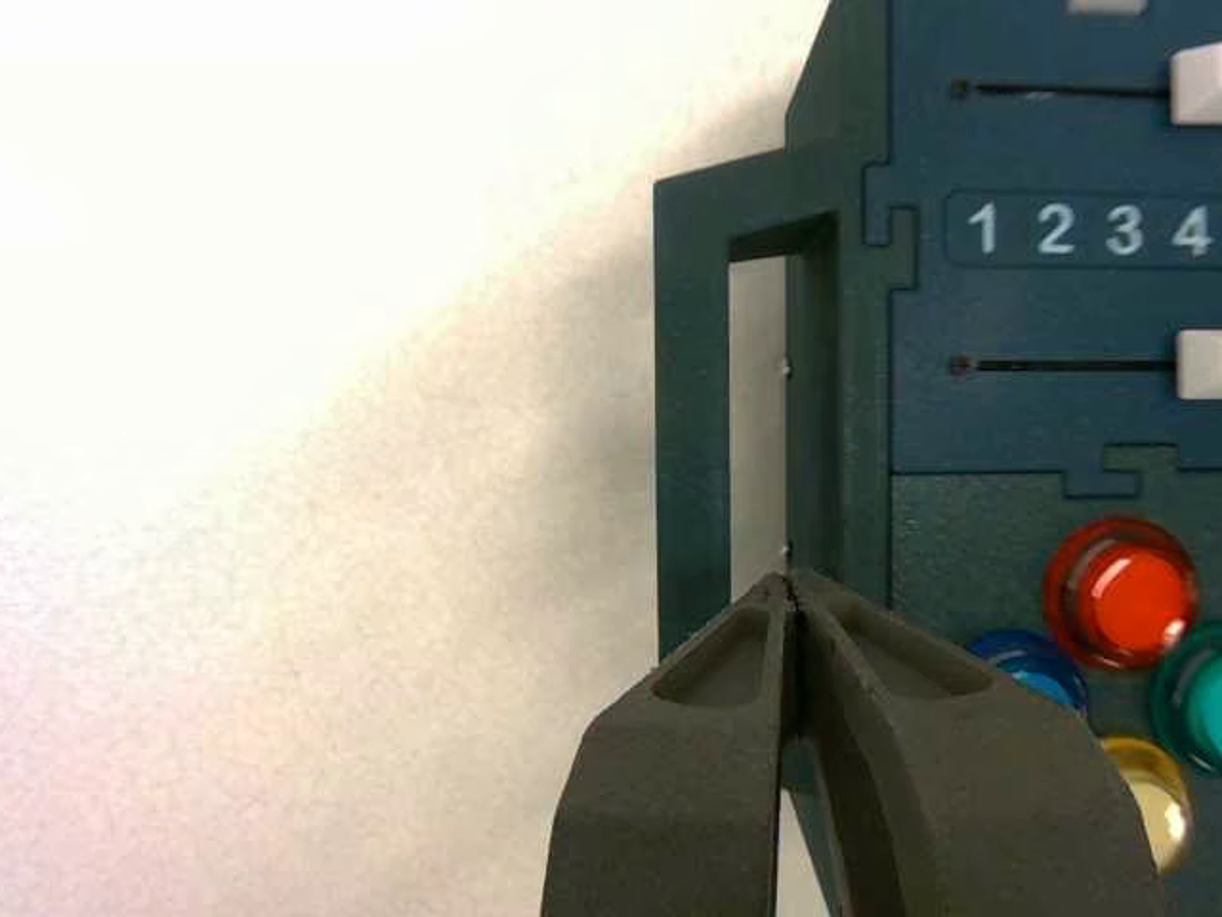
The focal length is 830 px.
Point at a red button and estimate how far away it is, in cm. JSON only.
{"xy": [1121, 587], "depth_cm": 16.4}
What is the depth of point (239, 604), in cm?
24.0
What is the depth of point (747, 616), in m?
0.114
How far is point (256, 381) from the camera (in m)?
0.237
